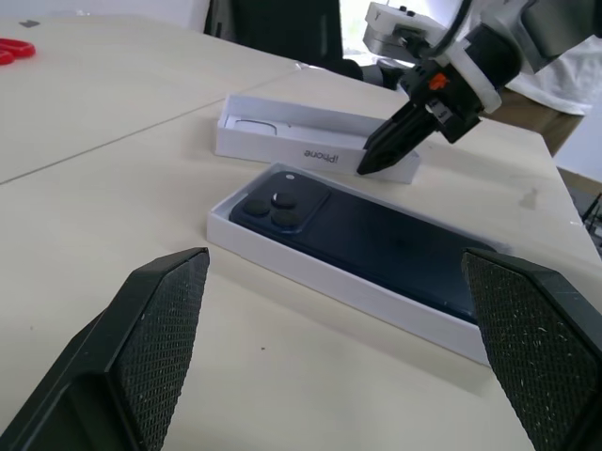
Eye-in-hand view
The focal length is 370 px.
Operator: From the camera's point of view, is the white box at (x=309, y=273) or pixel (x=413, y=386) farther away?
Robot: The white box at (x=309, y=273).
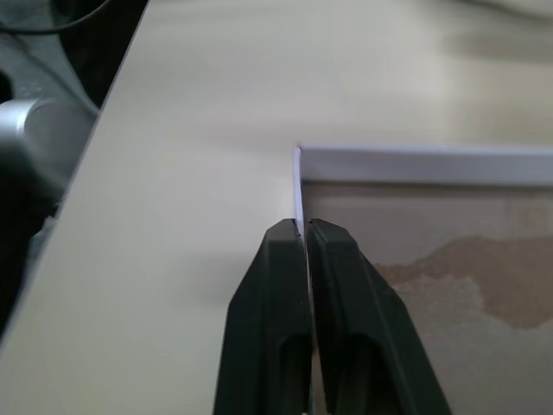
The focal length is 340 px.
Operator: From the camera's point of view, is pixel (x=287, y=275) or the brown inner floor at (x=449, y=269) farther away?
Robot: The brown inner floor at (x=449, y=269).
